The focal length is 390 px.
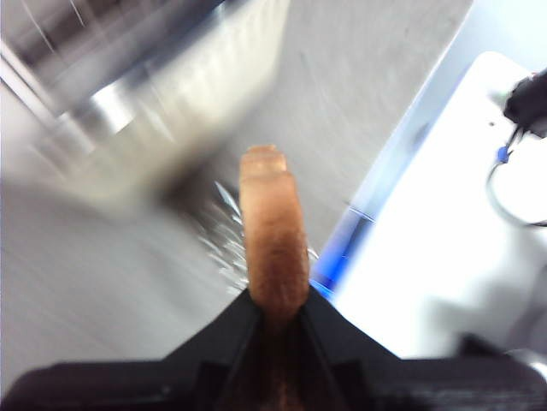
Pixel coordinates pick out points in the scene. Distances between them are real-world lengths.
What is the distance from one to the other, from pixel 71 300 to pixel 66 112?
227mm

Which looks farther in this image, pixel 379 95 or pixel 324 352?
pixel 379 95

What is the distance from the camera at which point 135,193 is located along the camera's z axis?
1.107 ft

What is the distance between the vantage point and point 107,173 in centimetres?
25.8

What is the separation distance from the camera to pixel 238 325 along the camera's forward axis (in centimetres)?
9.3

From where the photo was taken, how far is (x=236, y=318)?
96 millimetres

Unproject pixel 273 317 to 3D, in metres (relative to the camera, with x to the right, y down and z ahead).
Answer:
(-0.002, 0.029, 0.102)

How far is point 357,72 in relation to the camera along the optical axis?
43.4 centimetres

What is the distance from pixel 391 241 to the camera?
41.7 cm

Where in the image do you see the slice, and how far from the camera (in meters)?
[273,232], 0.100 meters

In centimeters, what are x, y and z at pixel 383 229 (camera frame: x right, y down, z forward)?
(11.2, 2.5, 42.0)

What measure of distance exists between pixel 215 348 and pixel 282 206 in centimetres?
3.8

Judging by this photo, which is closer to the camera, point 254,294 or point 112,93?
point 254,294

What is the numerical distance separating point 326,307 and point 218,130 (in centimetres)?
30.3

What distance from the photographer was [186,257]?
1.277 feet

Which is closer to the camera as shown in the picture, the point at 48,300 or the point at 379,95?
the point at 48,300

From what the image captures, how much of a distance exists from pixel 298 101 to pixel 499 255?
276mm

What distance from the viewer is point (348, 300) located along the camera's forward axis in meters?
0.402
